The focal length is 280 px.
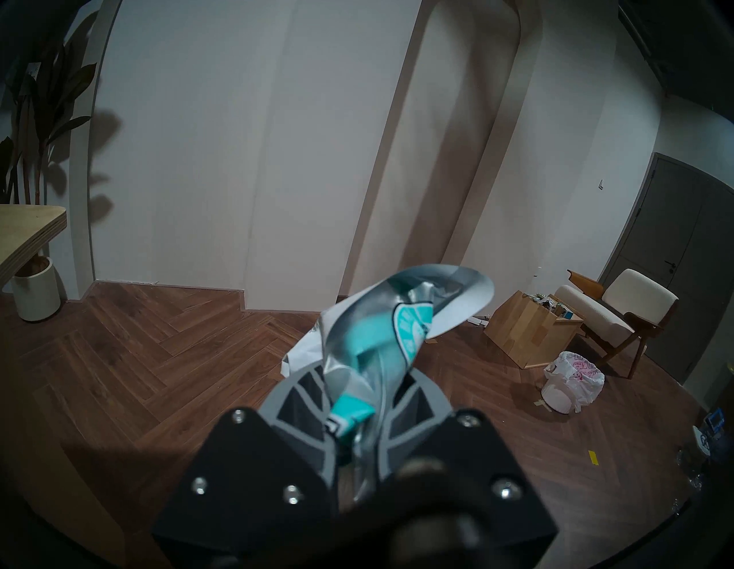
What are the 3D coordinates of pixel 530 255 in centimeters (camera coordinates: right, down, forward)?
(131.1, -20.9, 204.2)

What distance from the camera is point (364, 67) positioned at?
3.536 ft

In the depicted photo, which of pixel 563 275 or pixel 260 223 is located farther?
pixel 563 275

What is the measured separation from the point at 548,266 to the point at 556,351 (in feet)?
4.06

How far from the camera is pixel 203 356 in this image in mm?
1056

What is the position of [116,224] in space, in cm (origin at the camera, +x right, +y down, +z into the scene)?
(-116.7, -27.9, 116.7)

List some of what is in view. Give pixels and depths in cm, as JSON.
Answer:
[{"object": "blister pack", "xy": [380, 337], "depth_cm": 11.0}]

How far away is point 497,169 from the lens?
1.58 m

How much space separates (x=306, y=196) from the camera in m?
1.26

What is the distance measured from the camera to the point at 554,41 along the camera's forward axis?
4.174ft

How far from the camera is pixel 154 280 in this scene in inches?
53.50

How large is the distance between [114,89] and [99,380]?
1.17 meters

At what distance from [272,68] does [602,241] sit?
357.3cm

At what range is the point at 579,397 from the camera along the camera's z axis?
123.5cm

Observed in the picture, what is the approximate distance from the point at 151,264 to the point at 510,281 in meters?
2.36

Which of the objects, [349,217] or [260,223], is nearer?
[260,223]

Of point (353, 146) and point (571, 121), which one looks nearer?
point (353, 146)

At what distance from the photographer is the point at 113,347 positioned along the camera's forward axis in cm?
93.8
